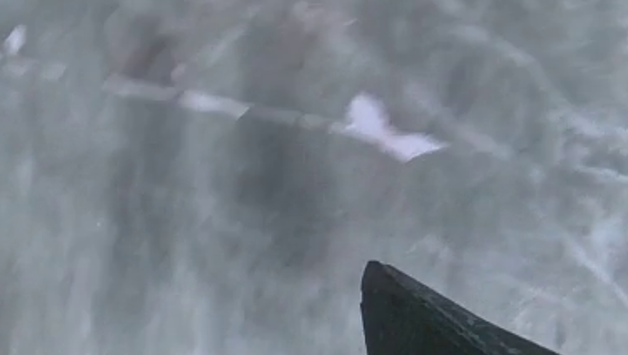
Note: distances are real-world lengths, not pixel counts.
point x=350, y=248 / point x=620, y=57 distance ... 10 centimetres.
point x=290, y=252–point x=370, y=185 distance ... 3 centimetres.
dist point x=243, y=210 to point x=277, y=263 ... 2 centimetres.
depth to point x=350, y=248 ... 24 centimetres.
distance from camera to point x=370, y=185 ... 24 centimetres.
point x=277, y=263 camera depth ... 24 centimetres.
